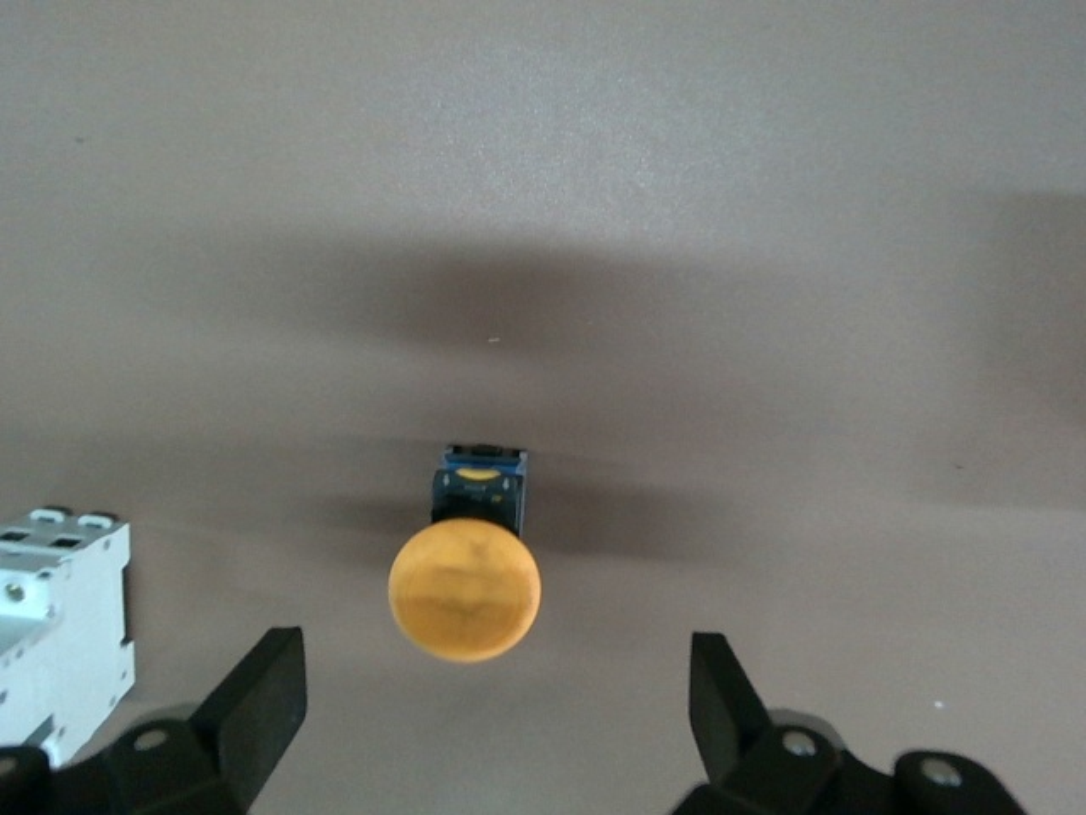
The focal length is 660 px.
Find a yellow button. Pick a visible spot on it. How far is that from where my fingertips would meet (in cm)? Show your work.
Where the fingertips would meet: pixel (504, 649), depth ≈ 16.4 cm
Yellow button: pixel (465, 576), depth ≈ 16.4 cm
Ahead = object depth - fingertip depth = 16.4 - 16.4 = 0.0 cm
Right of the fingertips ≈ -1.0 cm
Down from the fingertips ≈ -1.8 cm
Straight-line distance = √(ahead² + right² + down²) = √(0.0² + (-1.0)² + (-1.8)²) = 2.1 cm
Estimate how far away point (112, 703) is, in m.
0.251
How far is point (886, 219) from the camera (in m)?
0.218
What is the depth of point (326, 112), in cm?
20.7
